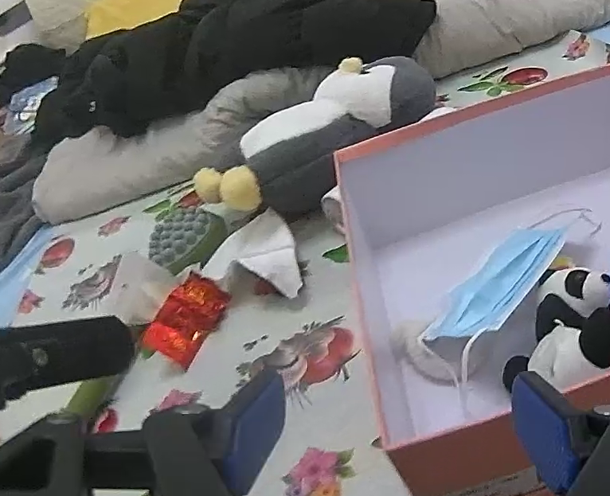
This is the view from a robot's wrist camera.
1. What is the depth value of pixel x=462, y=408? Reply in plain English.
It's about 423 mm away.
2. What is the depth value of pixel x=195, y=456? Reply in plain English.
It's about 80 mm away.
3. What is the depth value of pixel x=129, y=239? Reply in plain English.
It's about 831 mm away.
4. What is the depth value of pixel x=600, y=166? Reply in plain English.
It's about 566 mm away.
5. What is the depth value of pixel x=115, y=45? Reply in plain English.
It's about 975 mm away.
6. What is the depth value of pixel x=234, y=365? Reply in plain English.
It's about 566 mm away.
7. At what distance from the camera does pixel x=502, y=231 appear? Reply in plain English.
Maybe 563 mm.
